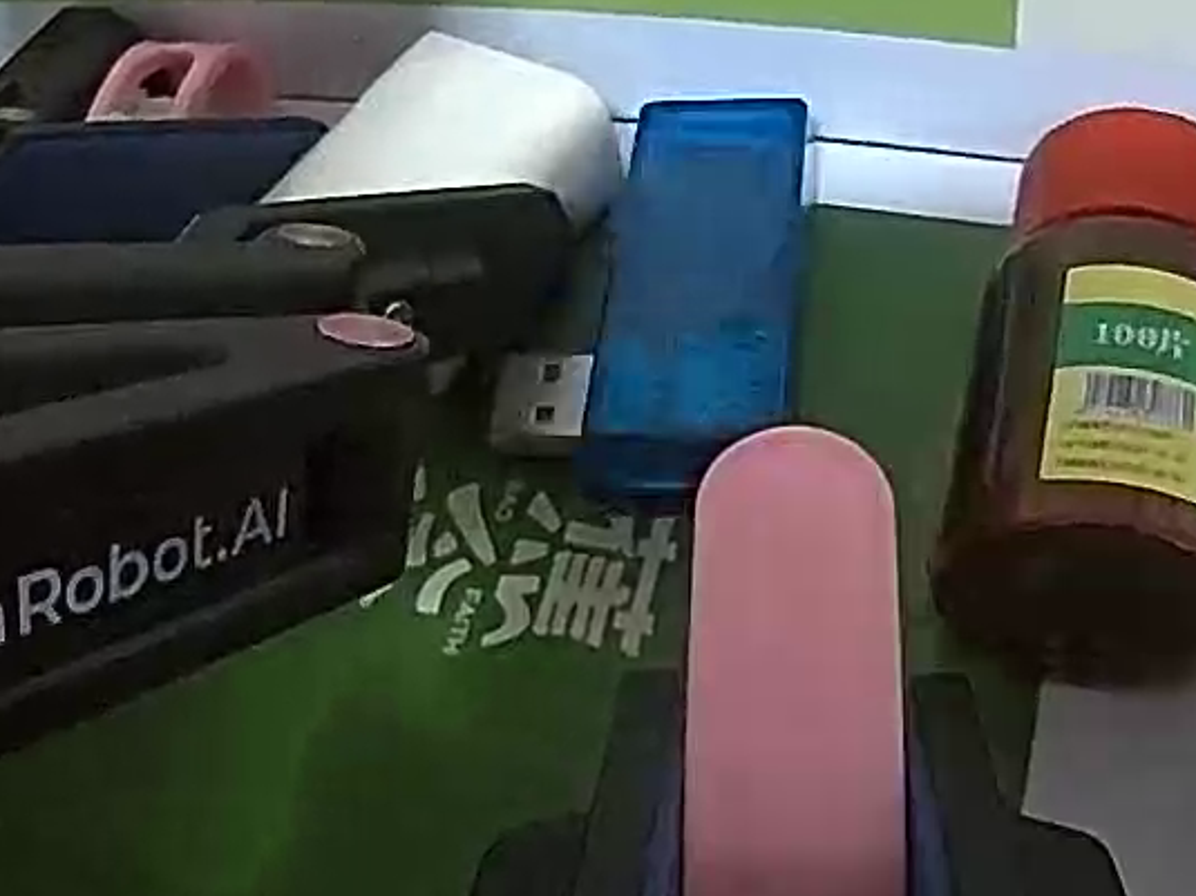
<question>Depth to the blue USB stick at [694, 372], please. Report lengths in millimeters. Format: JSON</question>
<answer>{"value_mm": 144}</answer>
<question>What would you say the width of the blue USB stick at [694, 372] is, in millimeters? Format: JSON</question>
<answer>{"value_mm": 21}</answer>
